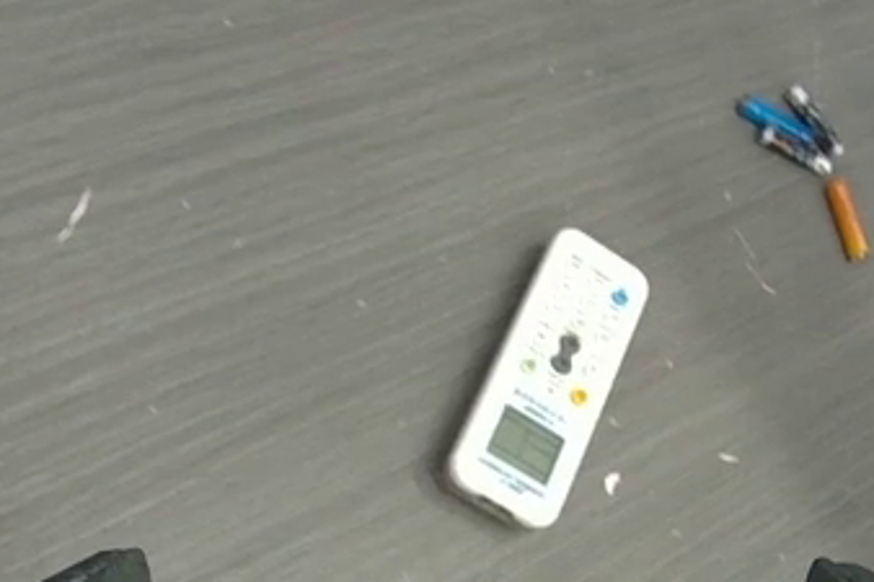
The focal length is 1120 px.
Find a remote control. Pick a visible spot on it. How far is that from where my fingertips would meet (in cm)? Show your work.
Where the fingertips would meet: at (469, 575), depth ≈ 14.9 cm
Remote control: at (536, 415), depth ≈ 45.3 cm
Ahead = object depth - fingertip depth = 45.3 - 14.9 = 30.4 cm
Right of the fingertips ≈ 2.0 cm
Down from the fingertips ≈ -2.7 cm
Straight-line distance = √(ahead² + right² + down²) = √(30.4² + 2.0² + (-2.7)²) = 30.6 cm
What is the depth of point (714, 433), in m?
0.517
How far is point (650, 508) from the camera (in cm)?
49.1
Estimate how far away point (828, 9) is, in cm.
63.3
